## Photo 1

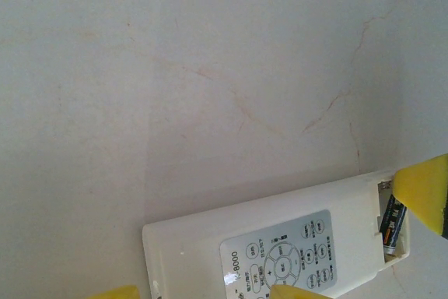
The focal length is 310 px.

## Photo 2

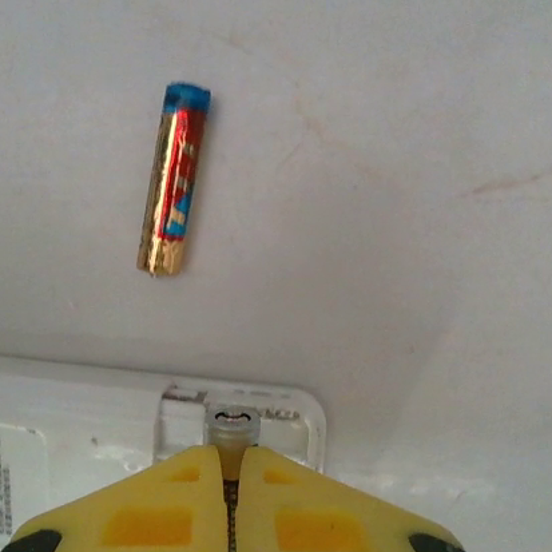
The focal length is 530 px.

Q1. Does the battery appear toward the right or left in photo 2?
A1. left

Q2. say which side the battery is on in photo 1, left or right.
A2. right

